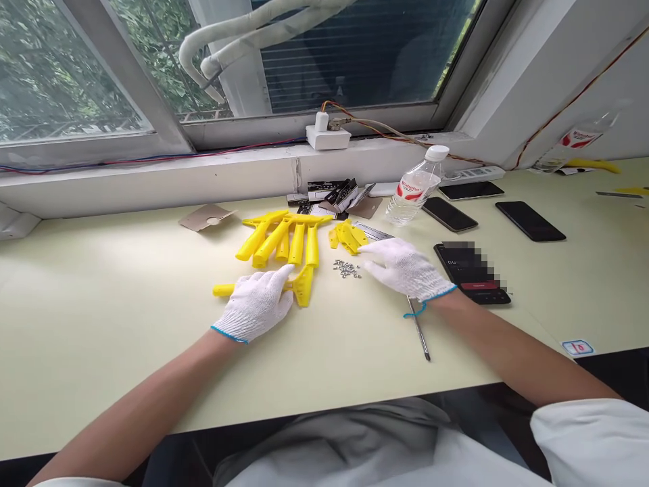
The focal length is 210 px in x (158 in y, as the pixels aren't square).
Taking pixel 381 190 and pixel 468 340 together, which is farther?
pixel 381 190

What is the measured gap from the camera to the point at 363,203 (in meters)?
0.590

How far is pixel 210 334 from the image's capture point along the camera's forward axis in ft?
1.000

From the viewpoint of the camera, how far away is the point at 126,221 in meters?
0.534

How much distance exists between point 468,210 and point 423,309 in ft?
1.294

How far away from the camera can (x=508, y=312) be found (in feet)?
1.335

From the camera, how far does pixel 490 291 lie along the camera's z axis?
41.7cm

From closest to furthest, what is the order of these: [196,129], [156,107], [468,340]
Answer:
[468,340]
[156,107]
[196,129]

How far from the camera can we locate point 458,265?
18.06 inches

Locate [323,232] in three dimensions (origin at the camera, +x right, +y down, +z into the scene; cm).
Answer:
(-0.5, -3.3, 51.2)

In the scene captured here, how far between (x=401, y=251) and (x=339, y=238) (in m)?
0.164

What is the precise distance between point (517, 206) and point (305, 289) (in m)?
0.614

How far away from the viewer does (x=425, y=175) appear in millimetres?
427

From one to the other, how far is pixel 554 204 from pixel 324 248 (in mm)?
616

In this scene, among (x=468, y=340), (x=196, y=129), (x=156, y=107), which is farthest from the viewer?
(x=196, y=129)

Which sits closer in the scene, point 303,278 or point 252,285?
point 252,285

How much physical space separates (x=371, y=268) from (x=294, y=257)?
152 mm

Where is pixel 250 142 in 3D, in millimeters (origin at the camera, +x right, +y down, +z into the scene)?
(-198, -355, 557)

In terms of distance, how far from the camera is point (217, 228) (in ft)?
1.719

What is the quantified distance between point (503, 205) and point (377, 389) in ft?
2.064

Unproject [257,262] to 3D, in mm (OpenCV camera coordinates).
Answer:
(-139, 51, 429)

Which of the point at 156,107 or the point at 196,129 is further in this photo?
the point at 196,129

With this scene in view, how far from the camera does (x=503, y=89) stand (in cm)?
48.6
